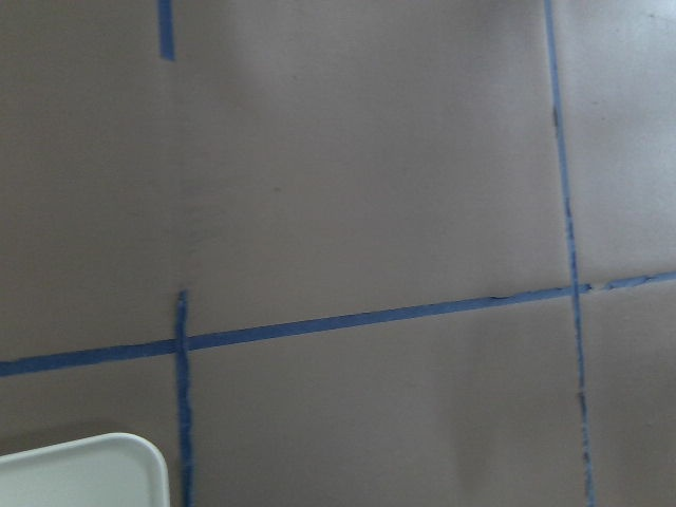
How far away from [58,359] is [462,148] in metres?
0.374

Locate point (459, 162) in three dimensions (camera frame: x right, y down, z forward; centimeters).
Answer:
(11.5, -8.9, 46.5)

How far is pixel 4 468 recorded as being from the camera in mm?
296

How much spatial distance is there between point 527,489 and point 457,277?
22.0 cm

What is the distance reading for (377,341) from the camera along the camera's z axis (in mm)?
415

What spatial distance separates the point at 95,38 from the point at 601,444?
599 mm

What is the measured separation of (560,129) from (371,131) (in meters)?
0.234

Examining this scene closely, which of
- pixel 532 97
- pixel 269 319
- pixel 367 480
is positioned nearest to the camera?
pixel 269 319

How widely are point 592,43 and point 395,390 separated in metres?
0.451

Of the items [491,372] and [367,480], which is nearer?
[367,480]

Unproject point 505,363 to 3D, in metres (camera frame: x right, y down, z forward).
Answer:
(0.161, 0.104, 0.473)

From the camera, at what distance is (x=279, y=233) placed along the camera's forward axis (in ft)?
1.259

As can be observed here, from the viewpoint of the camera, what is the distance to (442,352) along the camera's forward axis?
44.2 cm

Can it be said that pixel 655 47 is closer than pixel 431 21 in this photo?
No

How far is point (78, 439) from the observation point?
310 mm

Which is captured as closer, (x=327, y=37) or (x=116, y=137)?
(x=116, y=137)

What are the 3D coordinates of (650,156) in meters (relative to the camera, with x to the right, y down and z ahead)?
(0.376, -0.120, 0.591)

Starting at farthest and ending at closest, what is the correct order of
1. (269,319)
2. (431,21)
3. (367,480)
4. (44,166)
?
(431,21), (367,480), (269,319), (44,166)

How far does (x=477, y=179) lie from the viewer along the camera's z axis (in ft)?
1.553

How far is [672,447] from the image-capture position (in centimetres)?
57.5

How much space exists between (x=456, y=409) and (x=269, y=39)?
0.355 m

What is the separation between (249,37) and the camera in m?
0.383

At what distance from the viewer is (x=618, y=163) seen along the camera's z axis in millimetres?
564
